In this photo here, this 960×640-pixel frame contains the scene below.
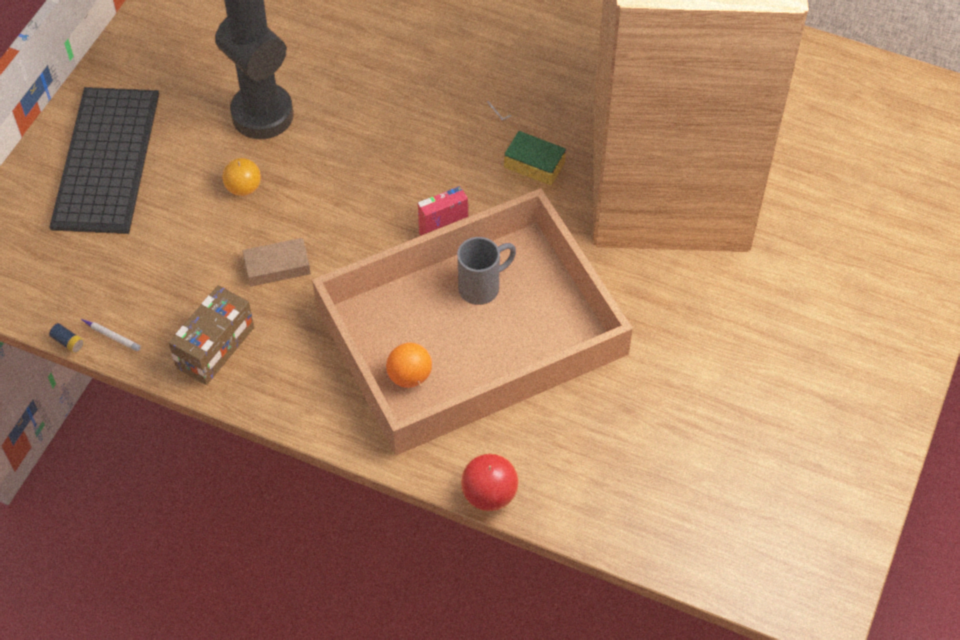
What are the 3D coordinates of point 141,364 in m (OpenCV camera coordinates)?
(-0.525, 0.069, 2.539)

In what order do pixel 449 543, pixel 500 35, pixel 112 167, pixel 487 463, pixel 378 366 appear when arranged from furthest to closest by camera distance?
pixel 449 543, pixel 500 35, pixel 112 167, pixel 378 366, pixel 487 463

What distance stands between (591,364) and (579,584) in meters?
0.744

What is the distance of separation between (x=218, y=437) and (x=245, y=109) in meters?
0.805

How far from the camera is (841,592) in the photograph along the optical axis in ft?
7.650

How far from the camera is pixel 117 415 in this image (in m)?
3.322

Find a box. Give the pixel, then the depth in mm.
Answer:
(442, 210), 2603 mm

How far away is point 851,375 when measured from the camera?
2529 millimetres

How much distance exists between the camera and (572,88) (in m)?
2.847

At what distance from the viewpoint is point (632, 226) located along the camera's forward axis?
2610 mm

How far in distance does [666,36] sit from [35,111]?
1158 millimetres

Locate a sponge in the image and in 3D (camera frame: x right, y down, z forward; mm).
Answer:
(534, 157), at (90, -269, 2715)

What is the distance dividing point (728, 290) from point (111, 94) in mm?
1104

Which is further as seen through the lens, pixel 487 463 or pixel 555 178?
pixel 555 178

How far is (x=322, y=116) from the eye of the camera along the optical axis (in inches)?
110.73

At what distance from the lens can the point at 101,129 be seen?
9.103 feet

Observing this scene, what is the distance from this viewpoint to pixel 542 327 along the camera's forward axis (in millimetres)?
2573

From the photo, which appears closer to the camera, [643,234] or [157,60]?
[643,234]

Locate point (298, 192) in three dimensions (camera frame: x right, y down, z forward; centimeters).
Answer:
(-30.2, -21.2, 272.3)
